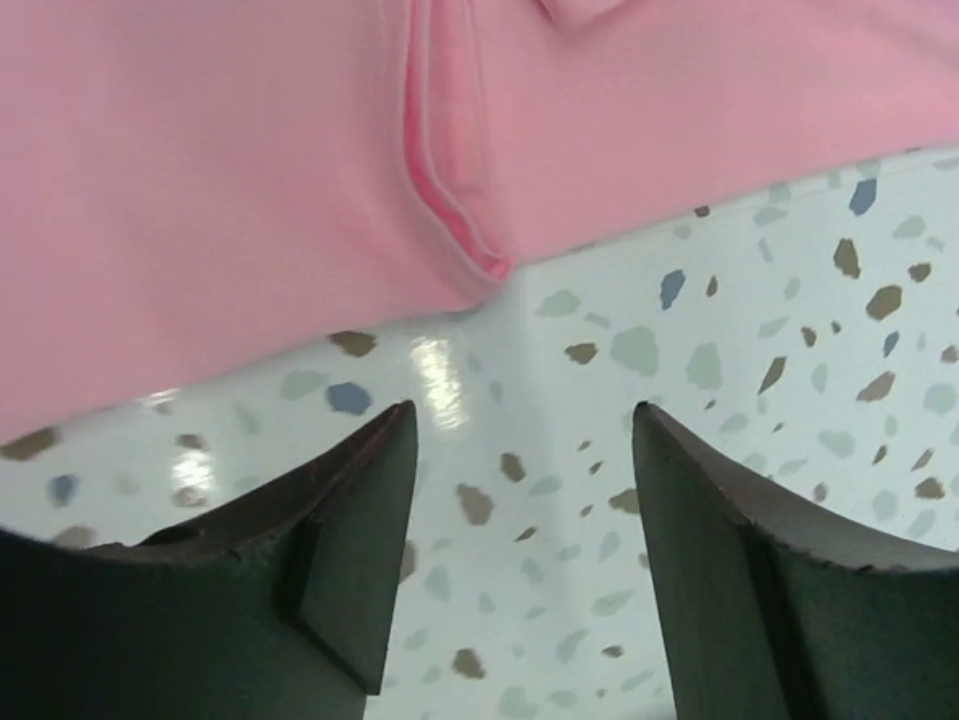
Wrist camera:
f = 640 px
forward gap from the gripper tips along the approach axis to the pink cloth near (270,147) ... 0.09m
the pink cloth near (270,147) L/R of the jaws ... left
